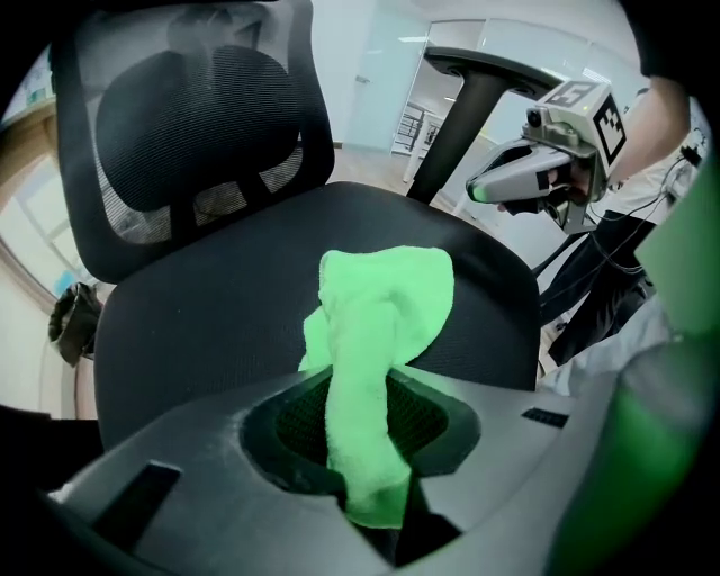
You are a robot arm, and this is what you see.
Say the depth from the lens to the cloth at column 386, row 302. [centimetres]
12.4
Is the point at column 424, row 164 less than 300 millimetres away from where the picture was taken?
yes
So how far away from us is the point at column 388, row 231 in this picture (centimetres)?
19.1
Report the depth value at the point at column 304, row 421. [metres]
0.066
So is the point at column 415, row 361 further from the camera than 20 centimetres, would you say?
no
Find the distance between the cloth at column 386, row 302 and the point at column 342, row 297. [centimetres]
3.3
